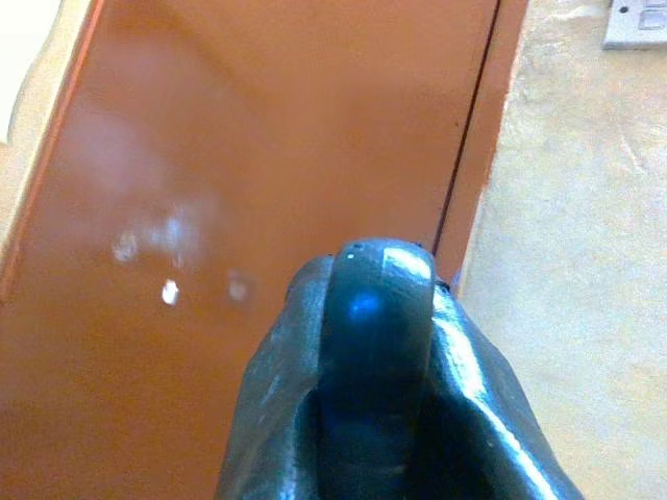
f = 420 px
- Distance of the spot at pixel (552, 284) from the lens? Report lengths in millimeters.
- Close to 519 mm.
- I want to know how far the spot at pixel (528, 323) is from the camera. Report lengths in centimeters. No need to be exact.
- 51 cm from the camera.
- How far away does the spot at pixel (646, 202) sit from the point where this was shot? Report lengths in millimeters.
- Depth: 505 mm.
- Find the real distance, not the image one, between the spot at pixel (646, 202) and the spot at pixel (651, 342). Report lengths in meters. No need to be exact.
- About 0.16 m apart.
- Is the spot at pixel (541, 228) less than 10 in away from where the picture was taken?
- no
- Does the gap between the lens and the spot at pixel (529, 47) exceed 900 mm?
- no
